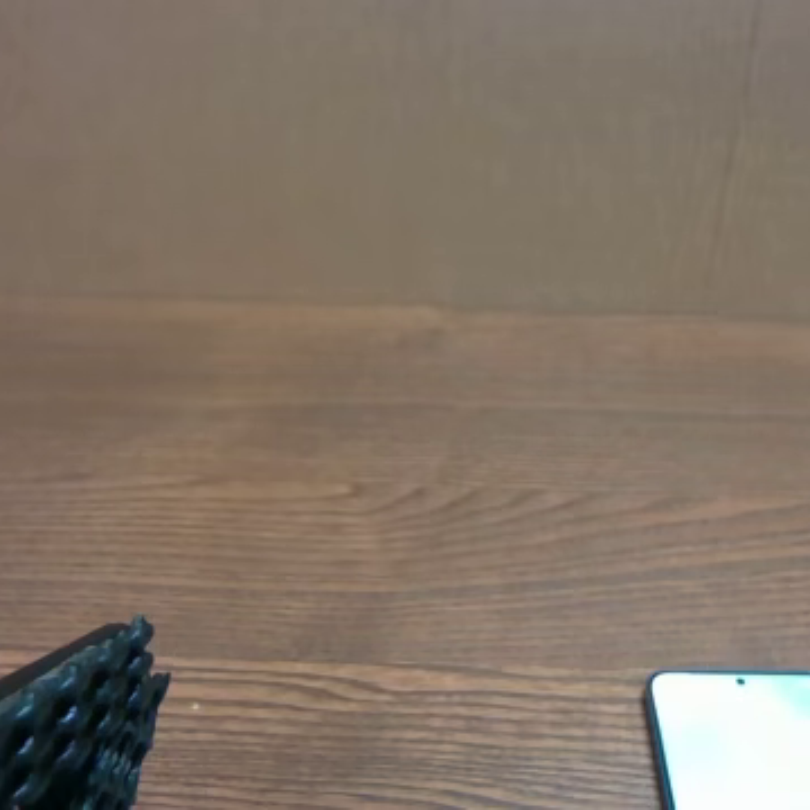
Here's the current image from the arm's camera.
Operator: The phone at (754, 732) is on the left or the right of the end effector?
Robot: right
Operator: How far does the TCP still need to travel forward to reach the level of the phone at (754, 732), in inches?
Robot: 4.8
